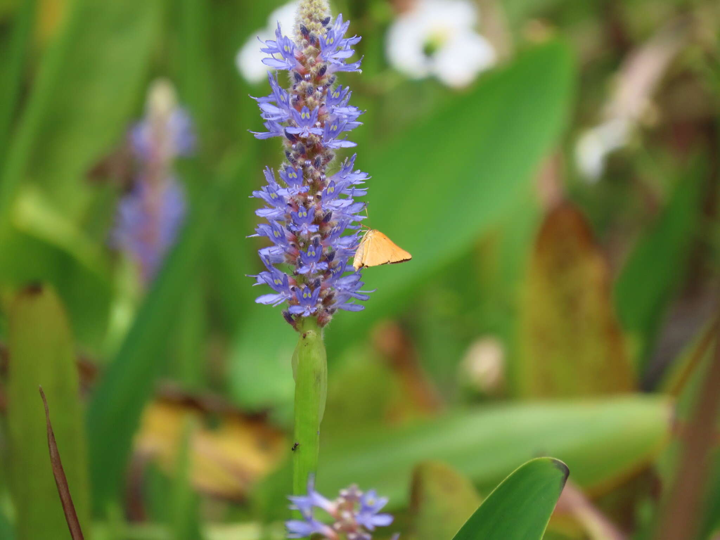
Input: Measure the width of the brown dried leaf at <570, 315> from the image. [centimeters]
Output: 3.9
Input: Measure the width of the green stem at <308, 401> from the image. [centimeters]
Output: 0.7
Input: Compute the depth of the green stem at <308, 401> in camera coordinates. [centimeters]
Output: 30.5
